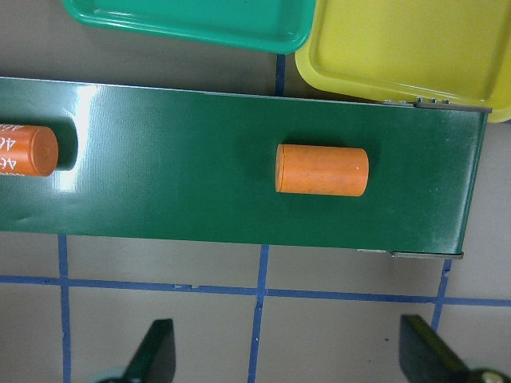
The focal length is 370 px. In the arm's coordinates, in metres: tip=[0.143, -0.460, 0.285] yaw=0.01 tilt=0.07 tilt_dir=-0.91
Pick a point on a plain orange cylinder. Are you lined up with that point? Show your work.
Plain orange cylinder: at (327, 171)
Where the gripper would land: (260, 213)
Error right in the image ≈ 0.059 m
Error up in the image ≈ 0.045 m
Image right, in the arm's axes = (cos(yaw), sin(yaw)) = (cos(0.01), sin(0.01)) = (1.000, 0.010)
Image up, in the arm's axes = (-sin(yaw), cos(yaw)) = (-0.010, 1.000)
Move = error right × image right + error up × image up = 0.059 × (1.000, 0.010) + 0.045 × (-0.010, 1.000) = (0.059, 0.046) m
Target = tip + move = (0.143, -0.460) + (0.059, 0.046) = (0.202, -0.414) m
Length of the move = √(0.059² + 0.046²) = 0.075 m
Lined up (within 0.02 m)? 0.075 ≥ 0.02, so no
